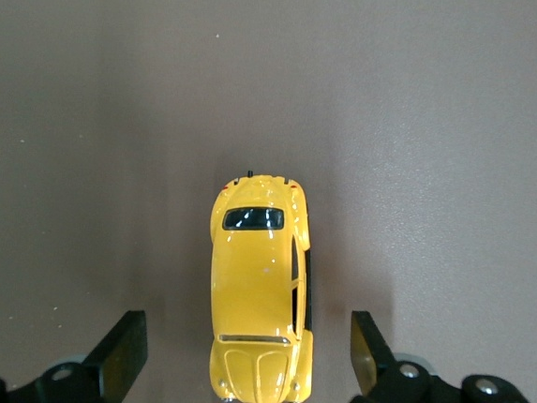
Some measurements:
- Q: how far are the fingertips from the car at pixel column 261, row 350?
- 17mm.
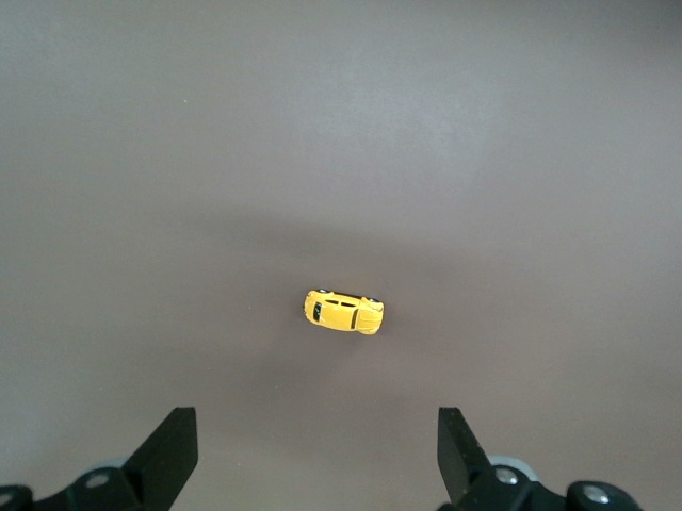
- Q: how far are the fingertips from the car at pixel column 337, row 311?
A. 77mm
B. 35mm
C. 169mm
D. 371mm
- D. 371mm
